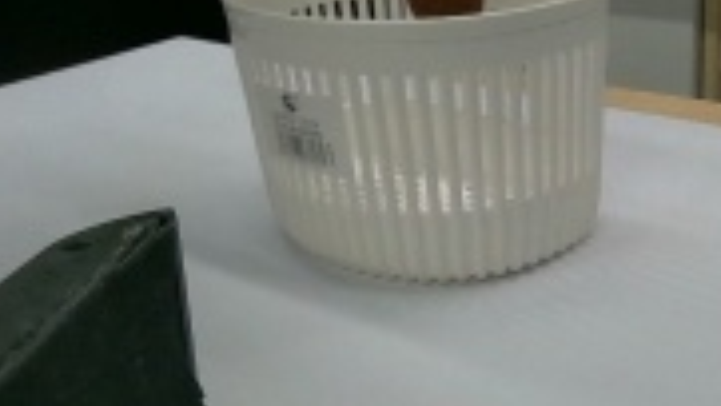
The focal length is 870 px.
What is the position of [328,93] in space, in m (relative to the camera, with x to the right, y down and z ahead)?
(-0.010, -0.037, 0.302)

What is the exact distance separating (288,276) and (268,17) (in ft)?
0.33

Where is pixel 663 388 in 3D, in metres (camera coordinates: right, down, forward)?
(0.091, 0.056, 0.250)

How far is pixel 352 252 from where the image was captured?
0.33m

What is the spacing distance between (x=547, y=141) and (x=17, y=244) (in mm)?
239

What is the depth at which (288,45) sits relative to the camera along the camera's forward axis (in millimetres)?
305

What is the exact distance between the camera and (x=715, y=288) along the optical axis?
296 millimetres

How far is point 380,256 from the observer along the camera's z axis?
32.3cm

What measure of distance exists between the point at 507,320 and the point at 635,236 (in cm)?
8.0

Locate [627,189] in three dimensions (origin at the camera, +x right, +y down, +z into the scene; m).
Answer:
(0.122, -0.006, 0.382)

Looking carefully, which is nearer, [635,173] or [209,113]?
[635,173]

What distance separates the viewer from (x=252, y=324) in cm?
31.7

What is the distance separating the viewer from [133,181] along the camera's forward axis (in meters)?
0.46

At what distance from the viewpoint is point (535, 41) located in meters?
0.28

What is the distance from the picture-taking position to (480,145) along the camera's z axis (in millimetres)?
299

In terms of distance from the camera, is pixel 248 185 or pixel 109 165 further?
pixel 109 165

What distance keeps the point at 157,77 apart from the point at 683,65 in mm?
1125

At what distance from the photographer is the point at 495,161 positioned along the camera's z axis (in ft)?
0.99

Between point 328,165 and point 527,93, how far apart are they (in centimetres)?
7.6

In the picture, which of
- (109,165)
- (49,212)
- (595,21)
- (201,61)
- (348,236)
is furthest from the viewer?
(201,61)

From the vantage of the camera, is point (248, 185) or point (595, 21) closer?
point (595, 21)

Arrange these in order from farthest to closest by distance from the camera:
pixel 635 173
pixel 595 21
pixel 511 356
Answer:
pixel 635 173 → pixel 595 21 → pixel 511 356

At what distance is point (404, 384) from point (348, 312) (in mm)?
51
